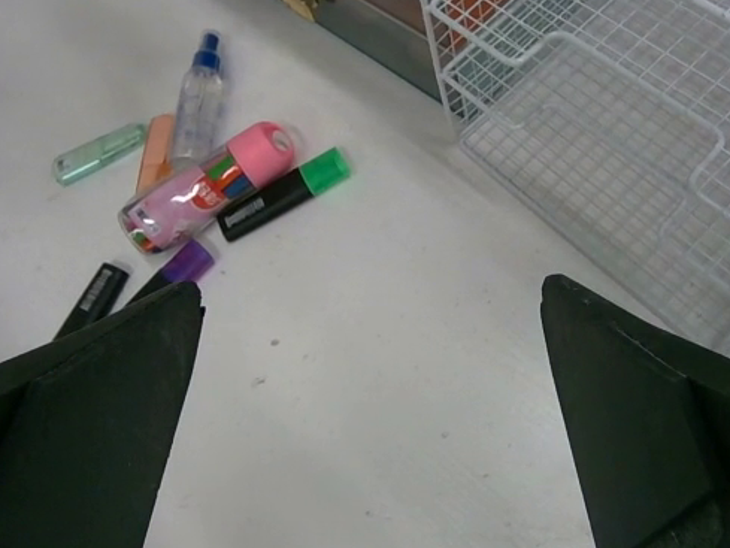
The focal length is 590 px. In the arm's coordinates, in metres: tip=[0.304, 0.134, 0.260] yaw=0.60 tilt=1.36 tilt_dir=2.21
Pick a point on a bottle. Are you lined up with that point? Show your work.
Bottle: at (203, 91)
Where the gripper would land if it went straight down: (458, 426)
Offset right in the image ≈ -0.186 m
Offset up in the image ≈ 0.261 m
Image right, in the arm's axes = (cos(yaw), sin(yaw)) = (cos(0.60), sin(0.60)) = (0.825, 0.565)
Image up, in the arm's axes = (-sin(yaw), cos(yaw)) = (-0.565, 0.825)
Move = offset right × image right + offset up × image up = -0.186 × (0.825, 0.565) + 0.261 × (-0.565, 0.825) = (-0.301, 0.110) m
New position = tip + move = (0.304, 0.134) + (-0.301, 0.110) = (0.003, 0.244) m
Distance to move = √((-0.301)² + 0.110²) = 0.320 m
Lined up (within 0.02 m)? 0.320 ≥ 0.02, so no
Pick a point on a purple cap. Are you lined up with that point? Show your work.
Purple cap: at (190, 263)
Where the gripper would land if it went straight down: (458, 426)
Offset right in the image ≈ -0.184 m
Offset up in the image ≈ 0.117 m
Image right, in the arm's axes = (cos(yaw), sin(yaw)) = (cos(0.60), sin(0.60)) = (0.825, 0.565)
Image up, in the arm's axes = (-sin(yaw), cos(yaw)) = (-0.565, 0.825)
Move = offset right × image right + offset up × image up = -0.184 × (0.825, 0.565) + 0.117 × (-0.565, 0.825) = (-0.218, -0.007) m
New position = tip + move = (0.304, 0.134) + (-0.218, -0.007) = (0.086, 0.127) m
Distance to move = √((-0.218)² + (-0.007)²) = 0.218 m
Lined up (within 0.02 m)? 0.218 ≥ 0.02, so no
